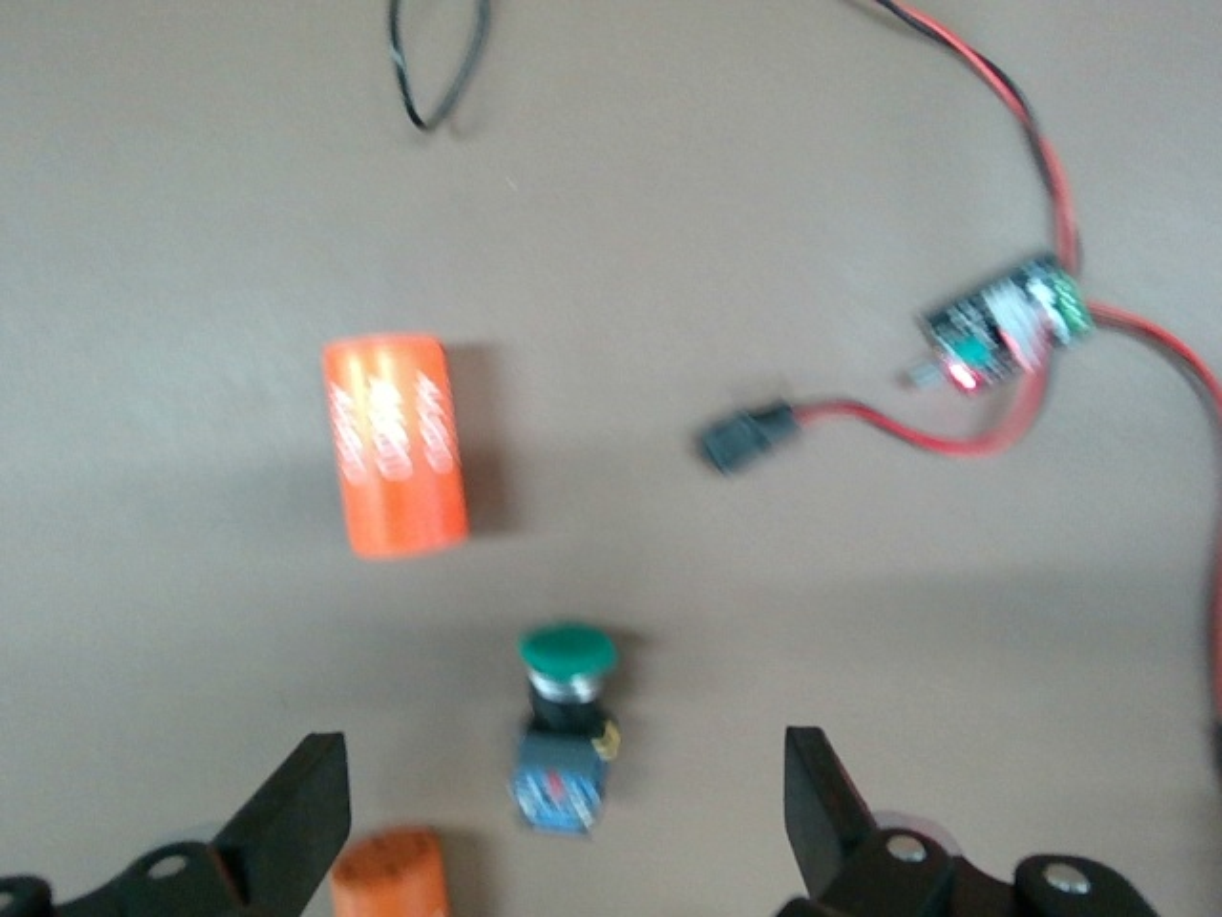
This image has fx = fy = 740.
How long is the orange cylinder located at (x=388, y=381) in actual size?
A: 56mm
B: 82mm
=> B
Can you tell whether the green-capped button located at (x=558, y=650) is broader than 60mm?
A: No
B: Yes
=> A
From where this photo was taken, how far away is the orange cylinder located at (x=388, y=381)?
A: 514mm
B: 275mm
=> B
Could a parallel gripper set to 20mm close around the orange cylinder located at (x=388, y=381)?
A: Yes
B: No
=> B
